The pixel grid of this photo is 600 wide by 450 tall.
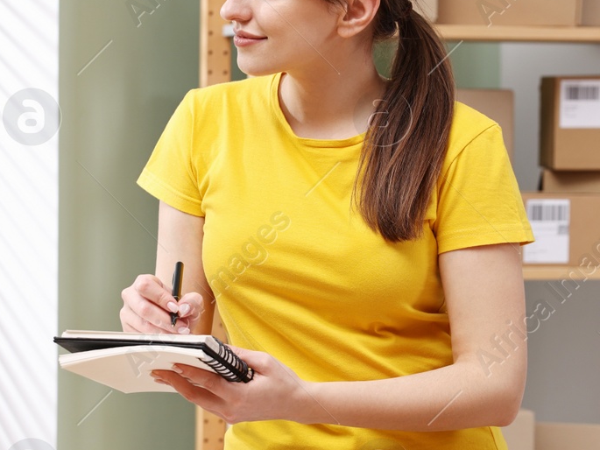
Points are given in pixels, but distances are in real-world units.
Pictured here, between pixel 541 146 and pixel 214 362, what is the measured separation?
1488mm

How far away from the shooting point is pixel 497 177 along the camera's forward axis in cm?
162

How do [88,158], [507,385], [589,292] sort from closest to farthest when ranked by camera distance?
1. [507,385]
2. [88,158]
3. [589,292]

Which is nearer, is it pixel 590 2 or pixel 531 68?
pixel 590 2

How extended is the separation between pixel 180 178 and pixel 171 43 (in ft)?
3.20

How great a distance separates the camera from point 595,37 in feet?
8.10

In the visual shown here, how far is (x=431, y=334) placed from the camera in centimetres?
165

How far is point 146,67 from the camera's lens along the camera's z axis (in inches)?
102

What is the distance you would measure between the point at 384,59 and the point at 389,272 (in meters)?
0.40

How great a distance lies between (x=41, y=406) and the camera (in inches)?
98.6

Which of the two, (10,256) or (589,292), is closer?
(10,256)

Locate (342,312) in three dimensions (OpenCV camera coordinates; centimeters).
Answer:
(5, 11, 161)

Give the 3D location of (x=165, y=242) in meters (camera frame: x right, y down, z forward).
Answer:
(-0.19, 0.03, 1.73)

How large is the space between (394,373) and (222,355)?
0.39 metres

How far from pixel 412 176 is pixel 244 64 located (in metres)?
0.26

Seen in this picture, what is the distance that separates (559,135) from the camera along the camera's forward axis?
253cm

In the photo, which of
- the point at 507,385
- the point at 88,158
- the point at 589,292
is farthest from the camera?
the point at 589,292

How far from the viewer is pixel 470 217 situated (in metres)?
1.59

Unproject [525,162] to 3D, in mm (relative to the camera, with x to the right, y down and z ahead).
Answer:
(551, -152, 3113)

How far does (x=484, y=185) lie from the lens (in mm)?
1615

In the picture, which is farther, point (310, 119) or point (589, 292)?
point (589, 292)

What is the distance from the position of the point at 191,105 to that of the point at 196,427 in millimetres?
981

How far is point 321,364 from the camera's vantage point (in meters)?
1.62
